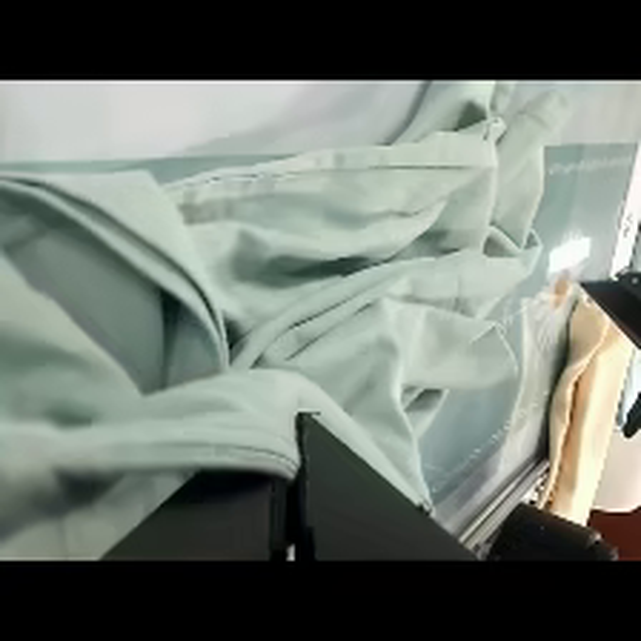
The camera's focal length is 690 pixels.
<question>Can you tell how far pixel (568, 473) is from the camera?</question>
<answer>It's roughly 742 millimeters from the lens.</answer>
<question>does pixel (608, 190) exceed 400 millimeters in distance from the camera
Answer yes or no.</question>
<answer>yes</answer>
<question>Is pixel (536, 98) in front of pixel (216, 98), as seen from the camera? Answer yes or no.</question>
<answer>no</answer>
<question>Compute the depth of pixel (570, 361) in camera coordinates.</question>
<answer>I'd estimate 696 millimeters.</answer>
